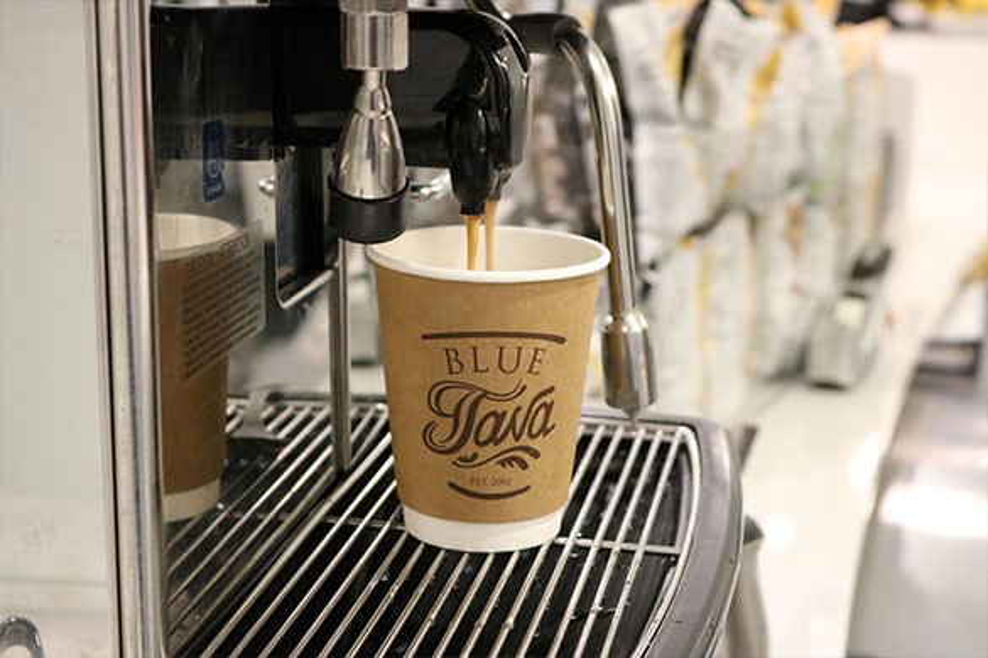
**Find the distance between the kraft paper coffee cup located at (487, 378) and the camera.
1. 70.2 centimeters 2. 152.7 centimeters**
1

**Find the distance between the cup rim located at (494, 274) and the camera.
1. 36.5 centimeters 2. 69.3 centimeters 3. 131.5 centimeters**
2

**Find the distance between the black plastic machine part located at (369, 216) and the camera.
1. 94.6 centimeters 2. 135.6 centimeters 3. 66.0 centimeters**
3

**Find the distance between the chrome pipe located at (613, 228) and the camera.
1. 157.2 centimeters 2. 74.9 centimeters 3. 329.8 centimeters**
2

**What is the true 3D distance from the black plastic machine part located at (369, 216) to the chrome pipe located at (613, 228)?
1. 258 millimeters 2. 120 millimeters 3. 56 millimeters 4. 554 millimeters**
2

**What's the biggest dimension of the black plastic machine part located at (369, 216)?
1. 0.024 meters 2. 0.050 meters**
1

